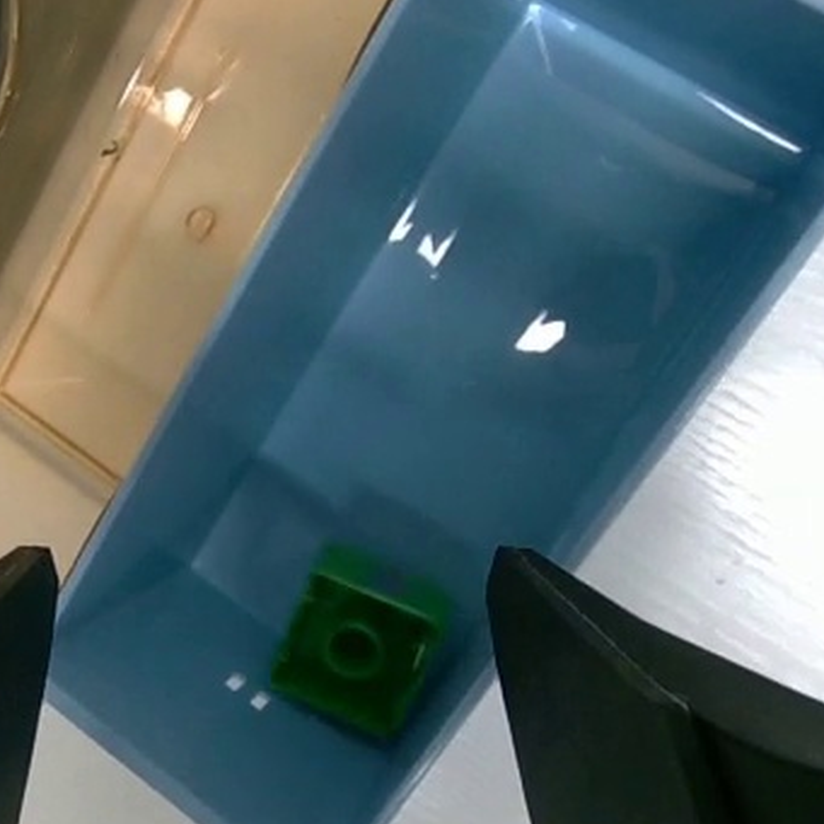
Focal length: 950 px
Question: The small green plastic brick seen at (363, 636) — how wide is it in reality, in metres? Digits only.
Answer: 0.032

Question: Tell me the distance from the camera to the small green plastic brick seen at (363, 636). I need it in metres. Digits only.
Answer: 0.211

